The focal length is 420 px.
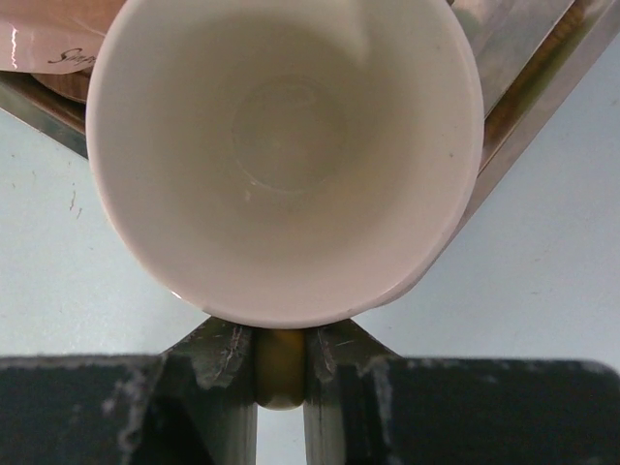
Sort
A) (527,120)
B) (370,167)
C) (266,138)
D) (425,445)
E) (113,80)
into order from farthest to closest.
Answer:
(527,120), (266,138), (370,167), (113,80), (425,445)

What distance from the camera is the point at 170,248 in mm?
94

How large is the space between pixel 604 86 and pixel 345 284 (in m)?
0.17

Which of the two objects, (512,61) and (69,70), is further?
(512,61)

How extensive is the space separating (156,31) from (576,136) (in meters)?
0.19

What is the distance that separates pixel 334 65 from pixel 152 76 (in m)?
0.05

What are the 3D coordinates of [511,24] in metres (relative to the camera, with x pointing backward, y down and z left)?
(-0.184, -0.089, -0.086)

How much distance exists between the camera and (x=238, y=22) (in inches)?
3.96

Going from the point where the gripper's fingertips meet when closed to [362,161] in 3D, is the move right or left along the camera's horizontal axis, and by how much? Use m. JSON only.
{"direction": "right", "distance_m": 0.027}

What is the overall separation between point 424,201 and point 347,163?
4.8 centimetres

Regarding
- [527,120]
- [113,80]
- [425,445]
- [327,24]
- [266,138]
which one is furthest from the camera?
[527,120]

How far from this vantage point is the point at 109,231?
19.9 centimetres

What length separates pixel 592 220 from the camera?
21.4cm

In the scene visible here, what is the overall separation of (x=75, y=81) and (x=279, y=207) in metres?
0.11

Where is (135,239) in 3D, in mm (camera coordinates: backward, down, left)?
(-87, 2, 38)

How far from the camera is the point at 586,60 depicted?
0.599 feet

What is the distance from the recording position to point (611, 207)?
0.21 metres

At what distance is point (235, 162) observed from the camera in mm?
147

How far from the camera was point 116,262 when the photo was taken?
0.669ft

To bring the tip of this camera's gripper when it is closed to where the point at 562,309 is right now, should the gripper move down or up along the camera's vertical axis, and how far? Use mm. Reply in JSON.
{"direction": "down", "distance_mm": 23}

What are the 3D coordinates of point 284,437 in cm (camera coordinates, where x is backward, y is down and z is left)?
(-24.2, 12.0, 1.5)

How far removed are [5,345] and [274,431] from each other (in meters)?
0.16

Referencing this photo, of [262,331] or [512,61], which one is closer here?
[262,331]

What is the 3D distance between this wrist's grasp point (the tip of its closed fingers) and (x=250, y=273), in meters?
0.05

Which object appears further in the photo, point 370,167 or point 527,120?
point 527,120

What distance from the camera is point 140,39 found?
8.4 cm

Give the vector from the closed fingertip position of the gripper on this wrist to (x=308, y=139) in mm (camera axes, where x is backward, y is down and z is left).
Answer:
(0, -51, -10)
